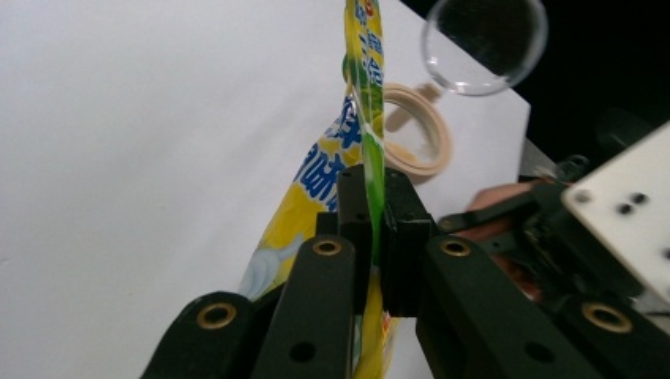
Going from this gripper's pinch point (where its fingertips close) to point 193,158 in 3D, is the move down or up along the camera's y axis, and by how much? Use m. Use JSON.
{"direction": "up", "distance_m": 0.026}

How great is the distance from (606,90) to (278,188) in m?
1.219

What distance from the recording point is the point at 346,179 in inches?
3.95

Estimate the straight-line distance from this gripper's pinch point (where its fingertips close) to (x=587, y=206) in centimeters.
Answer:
9.4

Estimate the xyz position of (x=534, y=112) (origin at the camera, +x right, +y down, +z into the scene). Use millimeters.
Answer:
(735, -283, 1254)

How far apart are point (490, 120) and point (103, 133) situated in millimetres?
436

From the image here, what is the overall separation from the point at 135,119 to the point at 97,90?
35mm

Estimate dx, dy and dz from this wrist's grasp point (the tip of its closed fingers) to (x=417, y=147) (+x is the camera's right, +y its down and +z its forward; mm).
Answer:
(59, -37, 173)

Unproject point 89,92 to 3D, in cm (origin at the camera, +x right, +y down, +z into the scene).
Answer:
(-18.4, -7.3, 25.5)

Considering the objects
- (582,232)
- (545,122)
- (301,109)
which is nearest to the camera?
(582,232)

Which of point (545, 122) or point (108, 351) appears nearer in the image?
point (108, 351)

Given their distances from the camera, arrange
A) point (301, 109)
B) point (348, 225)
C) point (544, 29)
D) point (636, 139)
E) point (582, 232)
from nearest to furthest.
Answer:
1. point (348, 225)
2. point (582, 232)
3. point (544, 29)
4. point (301, 109)
5. point (636, 139)

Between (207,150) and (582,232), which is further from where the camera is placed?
(207,150)

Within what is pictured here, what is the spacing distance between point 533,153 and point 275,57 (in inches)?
60.74

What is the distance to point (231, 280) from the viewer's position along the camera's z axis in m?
0.242

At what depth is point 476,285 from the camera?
2.44 inches

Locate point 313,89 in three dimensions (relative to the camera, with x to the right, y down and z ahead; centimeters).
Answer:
(-2.2, -10.3, 35.2)

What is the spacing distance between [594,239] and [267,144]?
23.9cm

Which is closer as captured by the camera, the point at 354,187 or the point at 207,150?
the point at 354,187

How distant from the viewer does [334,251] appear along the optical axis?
0.073 metres

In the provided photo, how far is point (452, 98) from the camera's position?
44.7 cm

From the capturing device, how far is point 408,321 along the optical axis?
28.7 centimetres

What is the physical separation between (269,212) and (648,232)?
0.742 feet

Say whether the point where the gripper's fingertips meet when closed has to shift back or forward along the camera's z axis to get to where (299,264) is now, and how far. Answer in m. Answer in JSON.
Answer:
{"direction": "back", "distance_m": 0.043}

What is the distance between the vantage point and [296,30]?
0.377 m

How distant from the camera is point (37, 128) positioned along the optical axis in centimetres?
23.0

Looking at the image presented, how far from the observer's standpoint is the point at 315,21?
0.397 m
